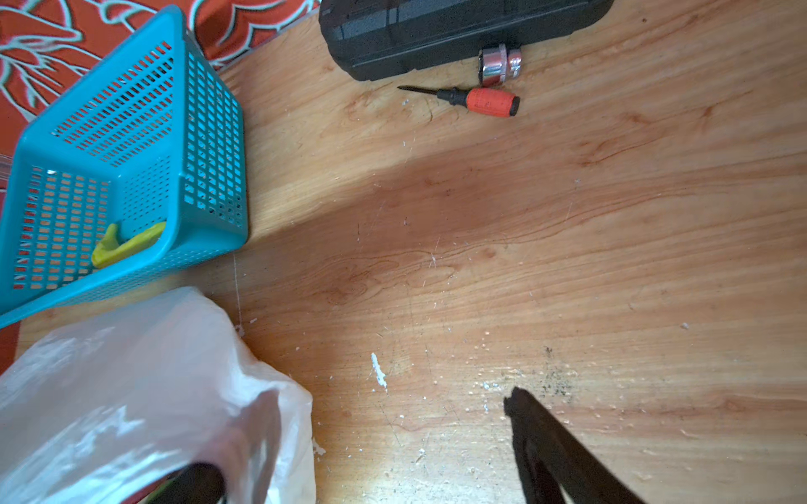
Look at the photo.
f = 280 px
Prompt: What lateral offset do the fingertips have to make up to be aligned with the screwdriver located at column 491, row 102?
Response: Right 0.085 m

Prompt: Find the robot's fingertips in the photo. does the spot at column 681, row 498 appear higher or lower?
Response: Lower

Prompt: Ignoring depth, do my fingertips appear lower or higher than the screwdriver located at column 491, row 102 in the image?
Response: Lower

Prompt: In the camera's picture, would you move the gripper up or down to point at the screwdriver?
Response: Up

